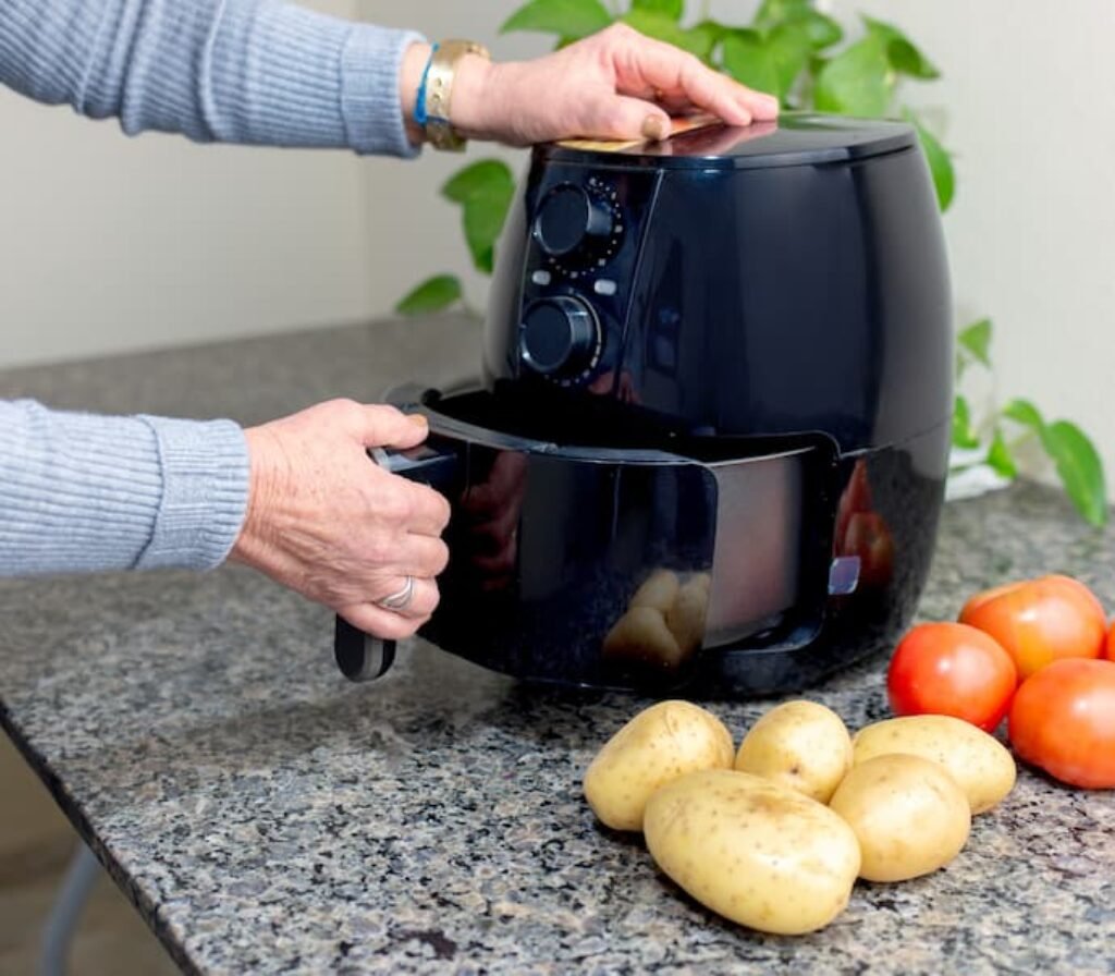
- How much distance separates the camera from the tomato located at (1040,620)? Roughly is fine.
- 1209 millimeters or so.
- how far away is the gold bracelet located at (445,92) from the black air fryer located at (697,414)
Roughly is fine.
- approx 341 millimeters
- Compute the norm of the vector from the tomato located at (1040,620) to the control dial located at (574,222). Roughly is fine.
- Looks like 330 millimeters.
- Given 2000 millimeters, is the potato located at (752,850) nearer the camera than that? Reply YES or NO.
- YES
